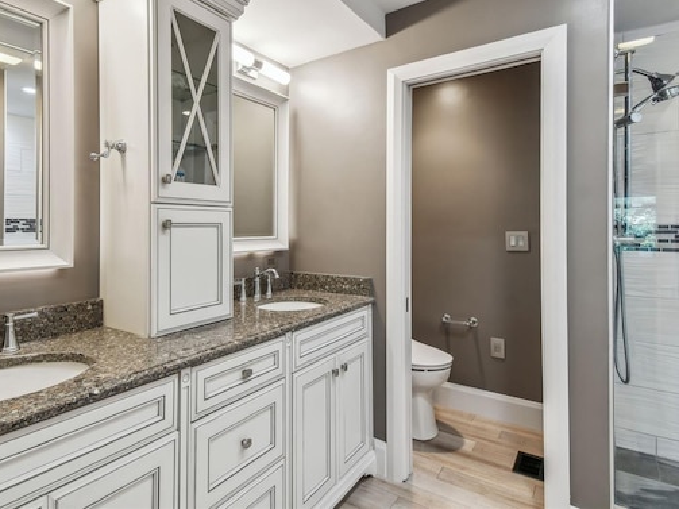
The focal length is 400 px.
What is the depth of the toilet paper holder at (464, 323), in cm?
272.6
